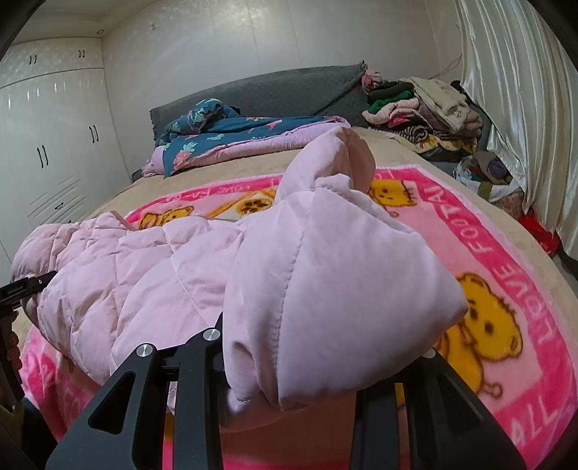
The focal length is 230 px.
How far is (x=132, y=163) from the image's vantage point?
2.277 m

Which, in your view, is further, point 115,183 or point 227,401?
point 115,183

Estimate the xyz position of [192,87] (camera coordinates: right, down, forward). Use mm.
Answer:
(-1005, -1546, 1824)

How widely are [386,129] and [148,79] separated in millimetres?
2536

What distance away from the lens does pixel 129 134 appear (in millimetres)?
2077

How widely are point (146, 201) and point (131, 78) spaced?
2.235 meters

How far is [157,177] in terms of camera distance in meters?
1.389

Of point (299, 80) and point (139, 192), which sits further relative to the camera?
point (299, 80)

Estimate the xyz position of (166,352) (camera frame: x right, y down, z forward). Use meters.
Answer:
(-0.047, 0.045, 0.068)

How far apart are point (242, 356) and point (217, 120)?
168.3 centimetres

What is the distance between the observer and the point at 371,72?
144.3cm

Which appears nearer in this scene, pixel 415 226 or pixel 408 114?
pixel 415 226

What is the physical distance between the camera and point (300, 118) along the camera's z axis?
129.1 centimetres

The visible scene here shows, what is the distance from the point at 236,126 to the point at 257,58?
103.7 cm

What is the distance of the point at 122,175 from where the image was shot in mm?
2291

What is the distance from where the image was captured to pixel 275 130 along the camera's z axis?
1.250 m

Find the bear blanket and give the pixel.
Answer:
(508, 289)

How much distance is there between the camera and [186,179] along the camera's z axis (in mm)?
1088
